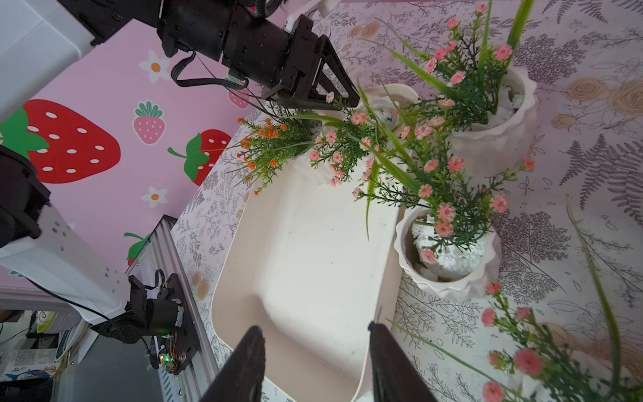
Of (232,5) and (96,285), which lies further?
(96,285)

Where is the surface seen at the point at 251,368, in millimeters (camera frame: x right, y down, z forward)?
(-22, 49, 79)

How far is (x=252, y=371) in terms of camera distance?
0.268 ft

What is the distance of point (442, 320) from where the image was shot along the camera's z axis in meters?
0.280

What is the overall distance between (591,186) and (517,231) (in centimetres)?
7.4

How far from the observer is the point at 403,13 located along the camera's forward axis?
481 millimetres

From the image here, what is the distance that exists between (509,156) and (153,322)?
597mm

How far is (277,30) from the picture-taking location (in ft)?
0.783

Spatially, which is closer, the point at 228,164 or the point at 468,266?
the point at 468,266

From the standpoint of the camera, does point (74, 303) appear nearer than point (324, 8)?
No

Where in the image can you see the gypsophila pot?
(449, 251)

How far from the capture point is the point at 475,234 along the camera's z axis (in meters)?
0.215

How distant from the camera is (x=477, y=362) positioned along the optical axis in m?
0.253

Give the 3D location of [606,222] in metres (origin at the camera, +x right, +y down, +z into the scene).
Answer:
(0.263, 0.018, 0.239)

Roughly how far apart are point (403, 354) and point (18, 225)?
37.4 cm

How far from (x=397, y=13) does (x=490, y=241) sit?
0.463 meters

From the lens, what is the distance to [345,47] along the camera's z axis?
0.541 m

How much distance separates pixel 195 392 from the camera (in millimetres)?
431
